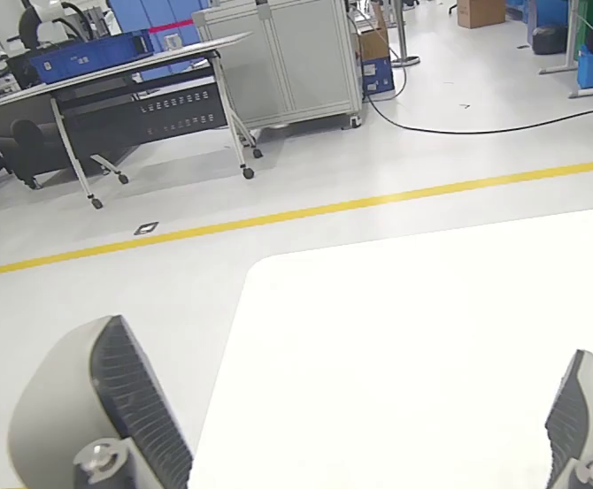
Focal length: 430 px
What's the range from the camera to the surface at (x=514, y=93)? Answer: 313 cm
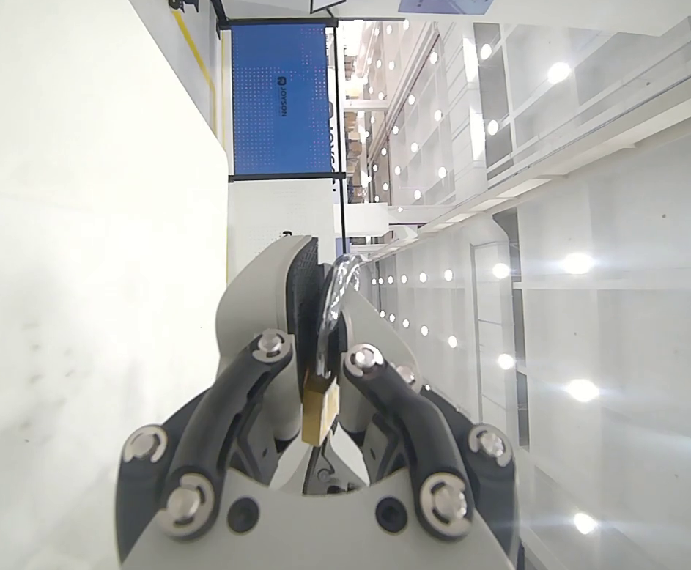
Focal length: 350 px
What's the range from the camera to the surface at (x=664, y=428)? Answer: 344 cm
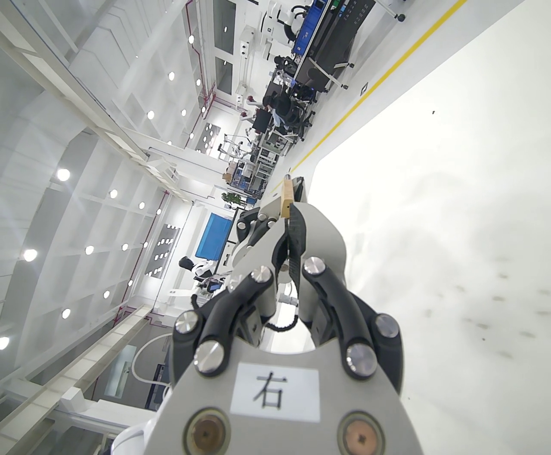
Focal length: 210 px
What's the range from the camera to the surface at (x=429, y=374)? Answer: 21 cm
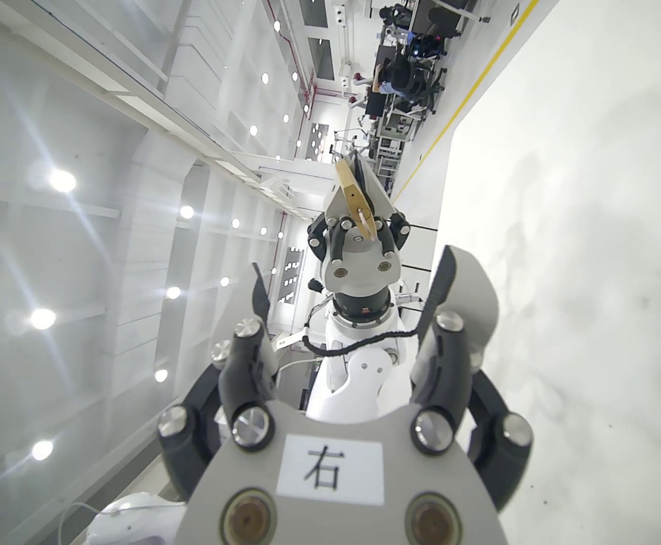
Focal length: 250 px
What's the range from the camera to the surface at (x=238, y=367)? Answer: 8 cm
